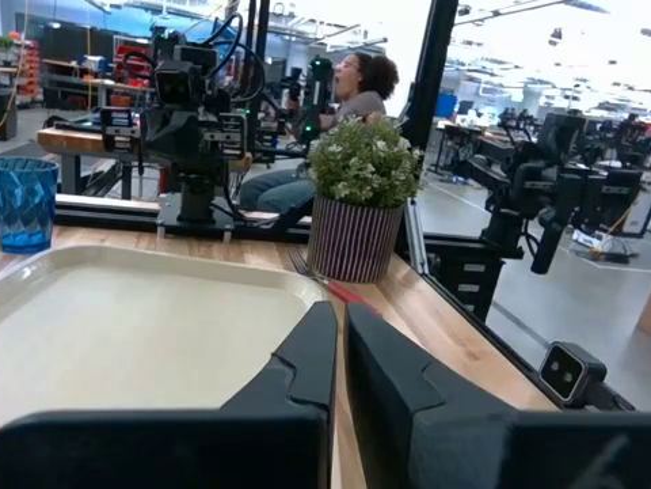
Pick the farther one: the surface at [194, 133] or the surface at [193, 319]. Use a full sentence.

When the surface at [194, 133] and the surface at [193, 319] are compared by camera distance, the farther is the surface at [194, 133].

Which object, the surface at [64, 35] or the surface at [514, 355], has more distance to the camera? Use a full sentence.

Comparing how far the surface at [64, 35] and the surface at [514, 355] are from the camera, the farther is the surface at [64, 35].

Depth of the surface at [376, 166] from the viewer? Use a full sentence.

Relative to the camera, the surface at [376, 166] sits at a depth of 613 mm.

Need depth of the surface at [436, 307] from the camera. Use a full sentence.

Relative to the camera, the surface at [436, 307] sits at a depth of 633 mm.

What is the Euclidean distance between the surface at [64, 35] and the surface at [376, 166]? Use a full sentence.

The estimated distance from the surface at [376, 166] to the surface at [64, 35] is 5038 mm.

